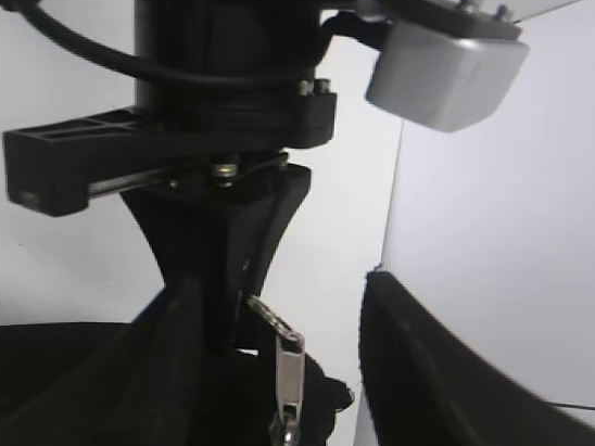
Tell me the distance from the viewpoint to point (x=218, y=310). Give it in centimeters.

14.8 centimeters or so.

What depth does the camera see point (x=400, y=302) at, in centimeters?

I'd say 10.3 centimeters.

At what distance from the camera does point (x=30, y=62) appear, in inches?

Close to 12.3 inches.

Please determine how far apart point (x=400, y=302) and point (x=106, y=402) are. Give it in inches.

My estimate is 2.2 inches.

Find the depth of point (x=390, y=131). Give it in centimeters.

Looks like 61.4 centimeters.

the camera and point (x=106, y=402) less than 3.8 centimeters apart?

nope

